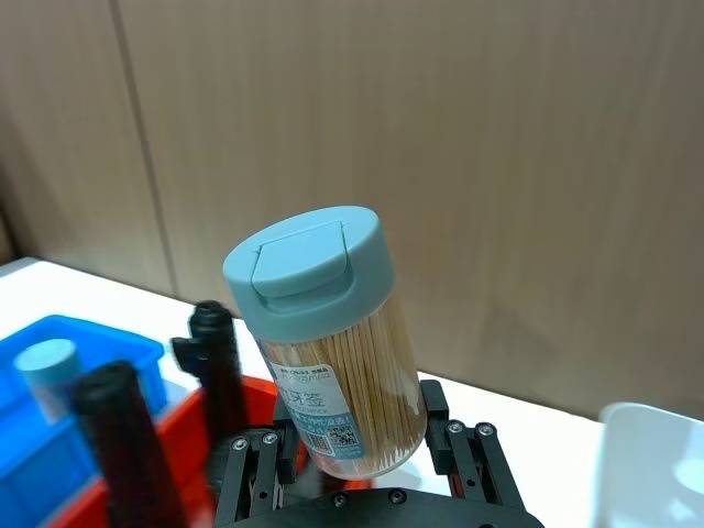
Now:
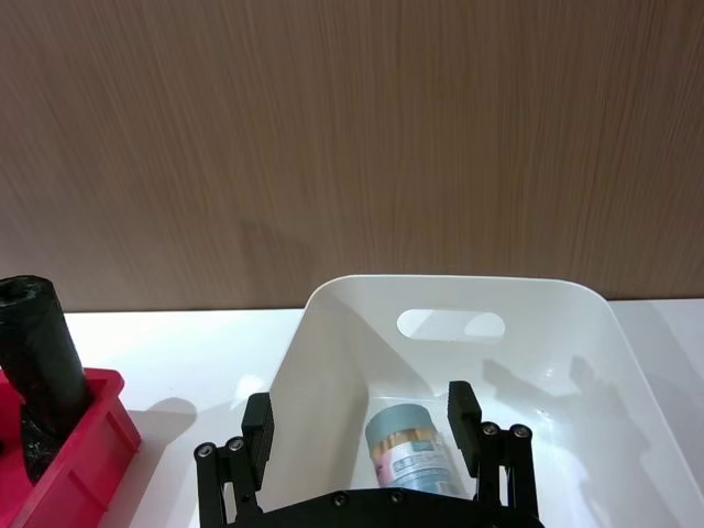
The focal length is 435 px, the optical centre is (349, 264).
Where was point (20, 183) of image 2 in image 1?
hidden
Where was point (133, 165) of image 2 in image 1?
[413, 231]
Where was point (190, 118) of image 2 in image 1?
[487, 205]
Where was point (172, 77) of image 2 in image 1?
[485, 169]
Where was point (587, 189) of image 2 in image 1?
out of view
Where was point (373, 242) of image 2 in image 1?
[627, 360]
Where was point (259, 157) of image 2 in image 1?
[539, 253]
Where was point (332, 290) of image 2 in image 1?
[622, 413]
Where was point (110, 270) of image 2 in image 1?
hidden
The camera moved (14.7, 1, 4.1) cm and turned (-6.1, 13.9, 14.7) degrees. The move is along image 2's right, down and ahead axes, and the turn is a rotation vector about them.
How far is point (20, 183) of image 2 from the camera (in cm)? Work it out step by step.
Same point in image 1: hidden, so can't triangulate
Estimated depth ≈ 43.8 cm
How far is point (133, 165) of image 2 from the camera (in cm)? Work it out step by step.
Same point in image 1: (413, 231)
Lens distortion: small
With the camera's turn undone = (413, 231) rotated by (6.1, -13.9, -14.7) degrees = (291, 183)
Shift in x = 291 − 133 = 158 px
Pixels from centre = 291 − 349 = -58 px
Depth = (focal length × move right − pixels from centre × move ahead) ÷ shift = (435 × 14.7 − (-58) × 4.1) ÷ 158 = (6394.5 − (-237.8)) ÷ 158 = 6632.3 ÷ 158 = 42.0 cm
